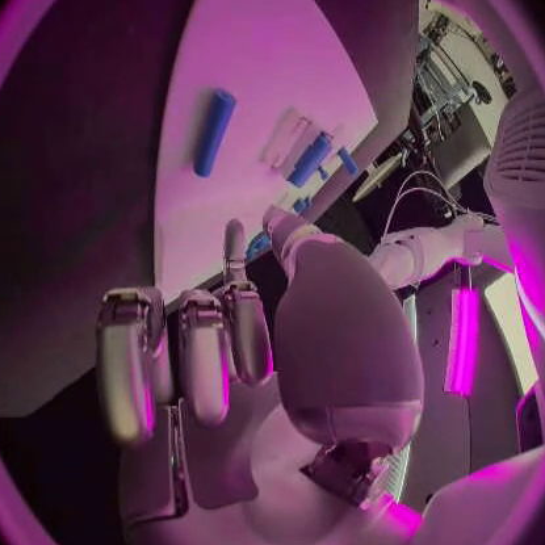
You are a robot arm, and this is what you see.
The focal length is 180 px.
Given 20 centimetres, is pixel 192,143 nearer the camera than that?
yes
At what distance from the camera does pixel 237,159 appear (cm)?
About 15 centimetres from the camera.
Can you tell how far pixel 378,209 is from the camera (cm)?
About 228 centimetres.
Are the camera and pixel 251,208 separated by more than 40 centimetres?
no
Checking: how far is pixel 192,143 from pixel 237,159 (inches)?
I'd say 2 inches.
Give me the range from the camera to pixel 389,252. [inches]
Maybe 13 inches.
